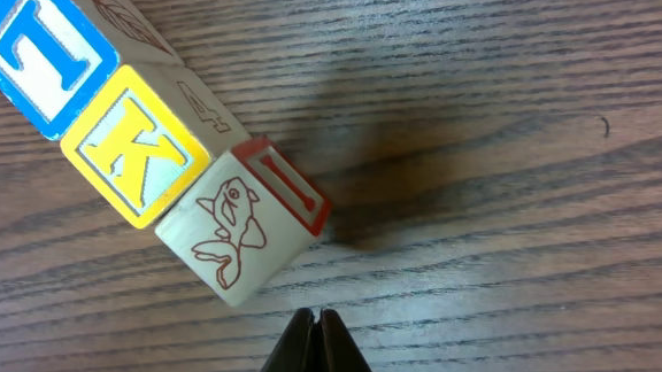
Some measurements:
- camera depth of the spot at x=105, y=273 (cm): 13
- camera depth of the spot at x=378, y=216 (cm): 12
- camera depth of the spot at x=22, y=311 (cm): 14
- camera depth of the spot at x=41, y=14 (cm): 8
